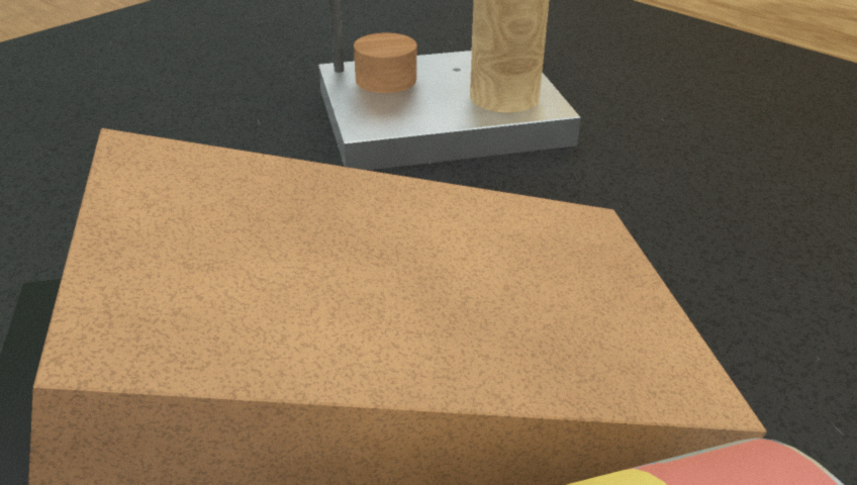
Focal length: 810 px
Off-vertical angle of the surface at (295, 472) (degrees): 0
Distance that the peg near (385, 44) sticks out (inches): 0.8
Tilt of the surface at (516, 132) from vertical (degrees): 0
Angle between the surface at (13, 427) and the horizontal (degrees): 0
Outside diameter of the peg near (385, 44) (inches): 1.3
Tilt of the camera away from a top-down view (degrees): 54
